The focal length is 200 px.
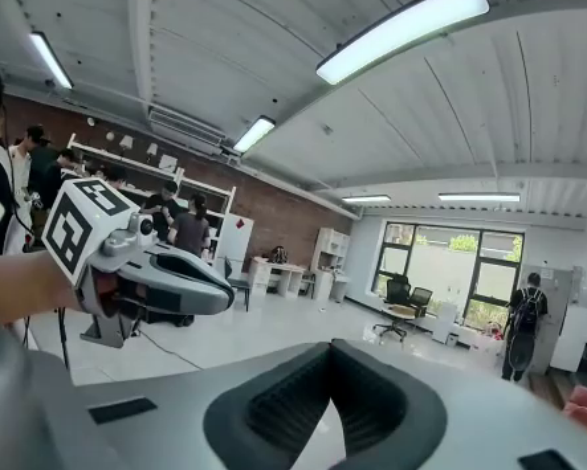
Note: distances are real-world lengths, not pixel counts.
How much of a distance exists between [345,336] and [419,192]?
295.1 centimetres

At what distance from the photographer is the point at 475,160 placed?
5.842ft

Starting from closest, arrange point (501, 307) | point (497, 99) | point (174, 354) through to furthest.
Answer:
point (497, 99) < point (174, 354) < point (501, 307)

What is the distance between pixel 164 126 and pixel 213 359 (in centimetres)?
353.8

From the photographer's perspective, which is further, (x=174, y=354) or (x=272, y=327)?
(x=272, y=327)

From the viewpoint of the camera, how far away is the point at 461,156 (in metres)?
1.85

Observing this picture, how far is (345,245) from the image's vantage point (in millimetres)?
5417

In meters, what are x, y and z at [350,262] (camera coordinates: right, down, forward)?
(1.568, 0.776, 5.344)

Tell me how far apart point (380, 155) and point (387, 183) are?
0.53 meters

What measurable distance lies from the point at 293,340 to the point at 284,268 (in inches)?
78.39

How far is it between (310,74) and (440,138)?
5.113 ft

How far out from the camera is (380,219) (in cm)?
488.4

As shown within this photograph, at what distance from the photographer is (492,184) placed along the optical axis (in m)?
2.01

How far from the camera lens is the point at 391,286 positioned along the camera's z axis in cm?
344.5

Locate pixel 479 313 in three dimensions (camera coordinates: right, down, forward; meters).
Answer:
(3.519, 1.514, 2.665)

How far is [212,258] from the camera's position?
3584mm

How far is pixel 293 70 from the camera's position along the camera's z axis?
1623 millimetres

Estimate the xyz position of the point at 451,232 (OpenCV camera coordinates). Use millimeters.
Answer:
(3399, -97, 3513)

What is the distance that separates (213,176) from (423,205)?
176.76 inches

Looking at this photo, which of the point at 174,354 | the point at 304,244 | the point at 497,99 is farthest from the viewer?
the point at 304,244

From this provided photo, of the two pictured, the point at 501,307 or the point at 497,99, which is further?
the point at 501,307

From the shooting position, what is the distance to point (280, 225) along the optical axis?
4687mm
